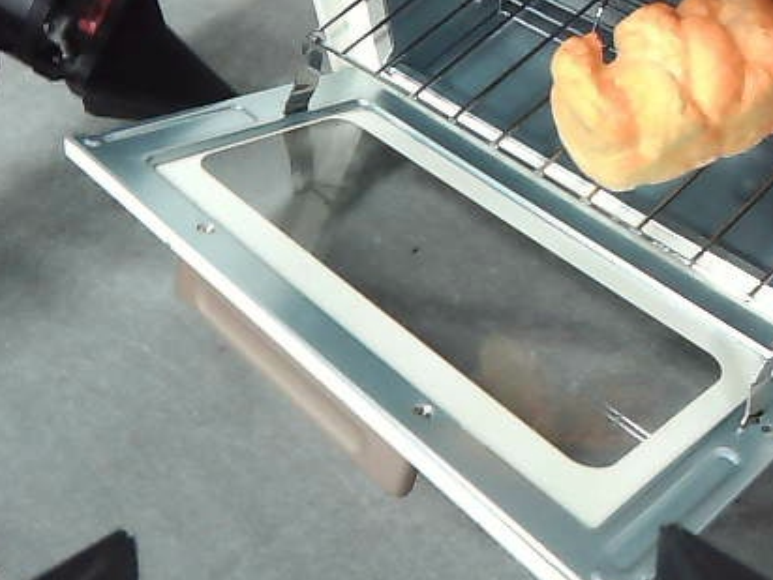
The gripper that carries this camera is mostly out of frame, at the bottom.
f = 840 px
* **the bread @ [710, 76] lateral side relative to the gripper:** right
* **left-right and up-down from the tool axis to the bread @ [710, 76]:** right by 4.2 inches, up by 2.2 inches
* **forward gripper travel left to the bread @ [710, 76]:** 7.9 inches
